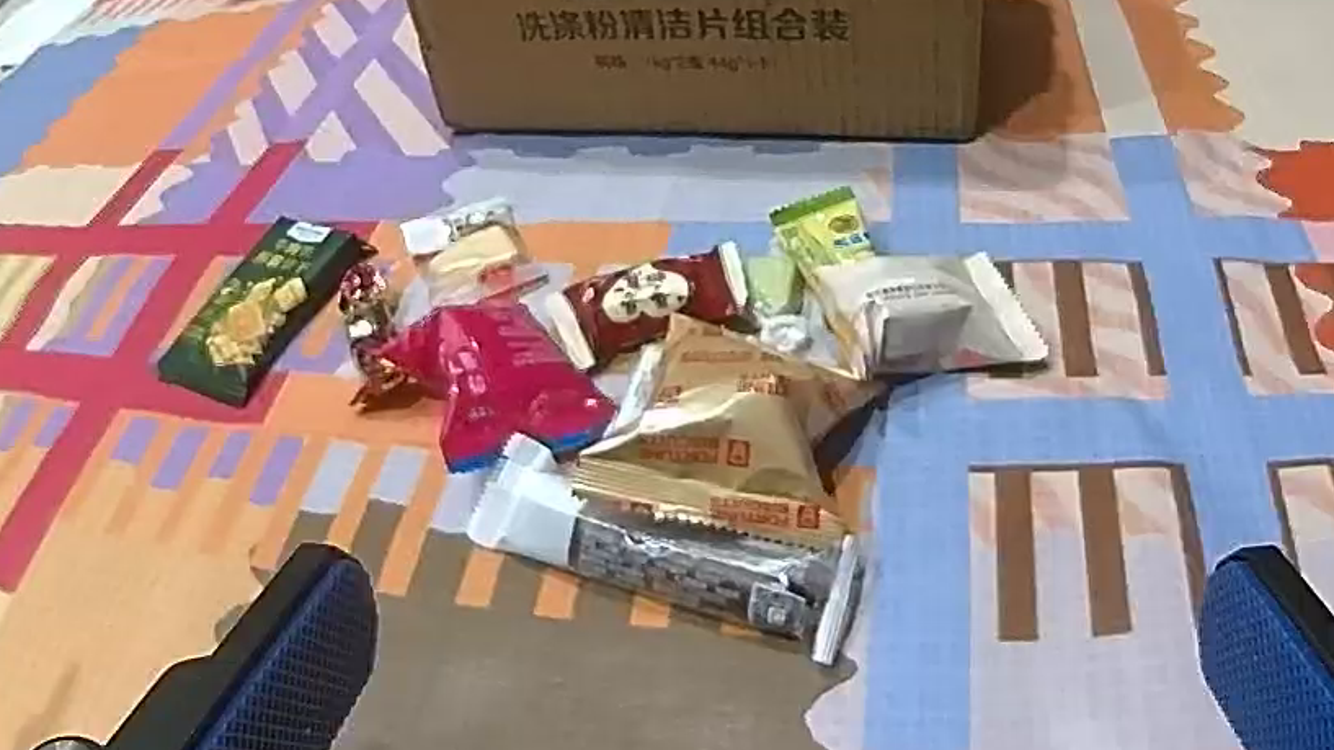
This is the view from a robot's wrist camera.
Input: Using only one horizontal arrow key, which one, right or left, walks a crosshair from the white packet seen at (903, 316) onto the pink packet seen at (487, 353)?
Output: left
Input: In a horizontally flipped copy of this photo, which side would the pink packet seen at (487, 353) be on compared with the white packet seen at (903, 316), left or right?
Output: right
